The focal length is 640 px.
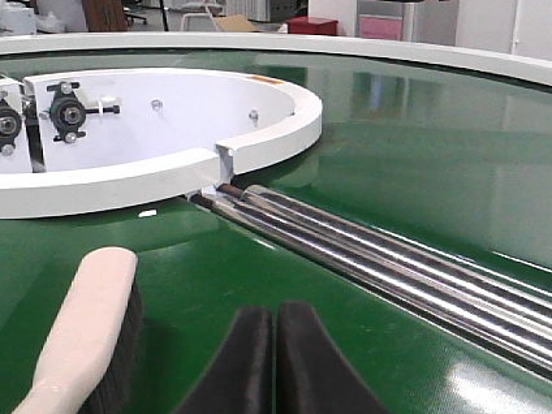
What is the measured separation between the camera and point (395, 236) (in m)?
0.60

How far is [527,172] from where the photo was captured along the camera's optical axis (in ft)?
2.49

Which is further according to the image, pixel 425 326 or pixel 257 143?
pixel 257 143

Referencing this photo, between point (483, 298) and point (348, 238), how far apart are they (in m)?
0.14

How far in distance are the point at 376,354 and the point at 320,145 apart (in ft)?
1.57

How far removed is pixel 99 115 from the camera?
1.13 meters

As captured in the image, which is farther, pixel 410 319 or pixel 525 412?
pixel 410 319

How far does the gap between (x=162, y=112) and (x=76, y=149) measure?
0.537 ft

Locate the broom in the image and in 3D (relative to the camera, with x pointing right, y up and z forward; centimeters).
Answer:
[68,380], at (-9.7, -8.1, 30.4)

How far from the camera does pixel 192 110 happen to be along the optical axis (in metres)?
1.14

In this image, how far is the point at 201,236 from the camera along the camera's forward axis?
0.59m

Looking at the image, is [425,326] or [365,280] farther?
[365,280]

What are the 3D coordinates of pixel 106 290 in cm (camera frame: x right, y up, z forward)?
(-10.3, -5.1, 39.0)

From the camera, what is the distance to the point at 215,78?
1.12 meters

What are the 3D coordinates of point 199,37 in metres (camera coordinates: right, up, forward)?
(-0.204, 0.460, 1.722)

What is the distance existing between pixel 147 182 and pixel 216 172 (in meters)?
0.08

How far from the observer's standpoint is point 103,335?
34.6 centimetres

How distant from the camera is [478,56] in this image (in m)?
1.35
